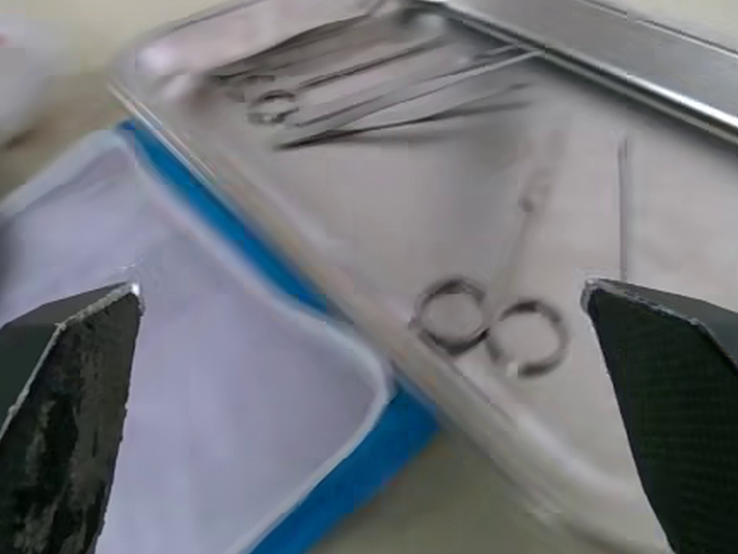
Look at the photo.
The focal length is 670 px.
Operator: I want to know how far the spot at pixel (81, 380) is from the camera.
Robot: approx. 7.2 cm
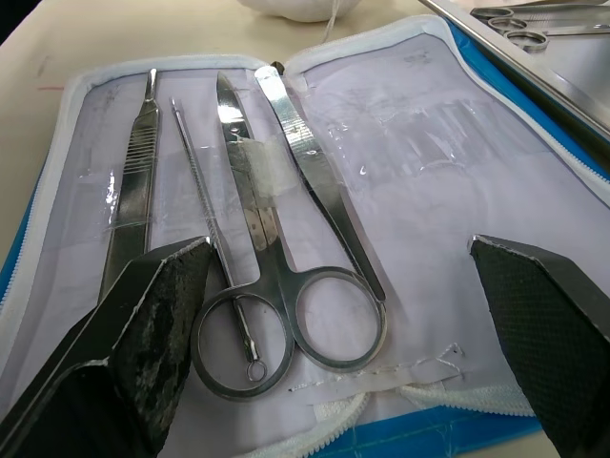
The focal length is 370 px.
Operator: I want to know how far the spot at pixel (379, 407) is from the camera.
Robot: approx. 8.0 cm
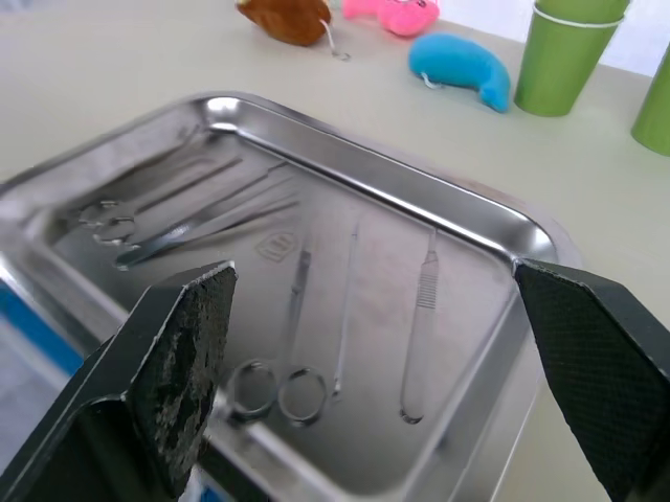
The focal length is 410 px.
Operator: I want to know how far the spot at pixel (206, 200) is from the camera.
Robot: approx. 27.4 cm
